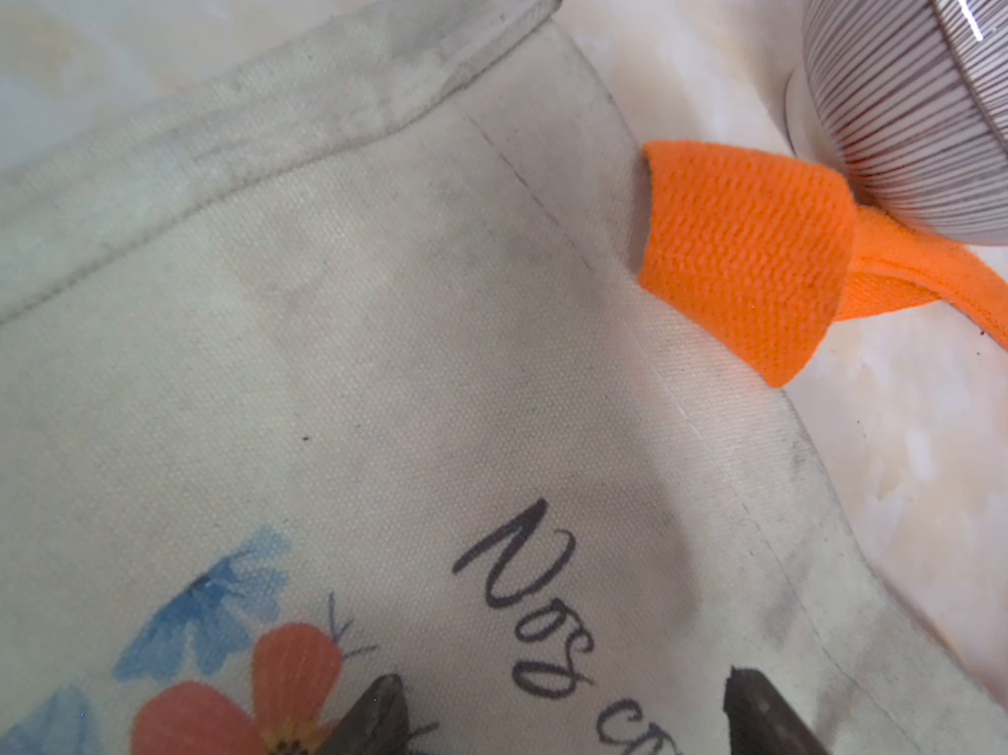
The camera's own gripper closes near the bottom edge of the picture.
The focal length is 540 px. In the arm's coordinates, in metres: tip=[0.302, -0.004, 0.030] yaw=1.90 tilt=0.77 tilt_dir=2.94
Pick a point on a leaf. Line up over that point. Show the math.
Leaf: at (47, 754)
Going straight down, the gripper lands at: (552, 702)
Error right in the picture ≈ -0.073 m
Error up in the picture ≈ 0.003 m
Picture right, in the arm's axes = (cos(yaw), sin(yaw)) = (cos(1.90), sin(1.90)) = (-0.323, 0.946)
Picture up, in the arm's axes = (-sin(yaw), cos(yaw)) = (-0.946, -0.323)
Move = error right × picture right + error up × picture up = -0.073 × (-0.323, 0.946) + 0.003 × (-0.946, -0.323) = (0.021, -0.070) m
New position = tip + move = (0.302, -0.004) + (0.021, -0.070) = (0.323, -0.074) m
Length of the move = √(0.021² + (-0.070)²) = 0.073 m
Lined up before the move (within 0.02 m)? 0.073 ≥ 0.02, so no
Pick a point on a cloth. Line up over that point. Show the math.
Cloth: at (260, 415)
Going straight down, the gripper lands at: (552, 702)
Error right in the picture ≈ -0.052 m
Error up in the picture ≈ 0.047 m
Picture right, in the arm's axes = (cos(yaw), sin(yaw)) = (cos(1.90), sin(1.90)) = (-0.323, 0.946)
Picture up, in the arm's axes = (-sin(yaw), cos(yaw)) = (-0.946, -0.323)
Move = error right × picture right + error up × picture up = -0.052 × (-0.323, 0.946) + 0.047 × (-0.946, -0.323) = (-0.028, -0.064) m
New position = tip + move = (0.302, -0.004) + (-0.028, -0.064) = (0.274, -0.068) m
Length of the move = √((-0.028)² + (-0.064)²) = 0.070 m
Lined up before the move (within 0.02 m)? 0.070 ≥ 0.02, so no
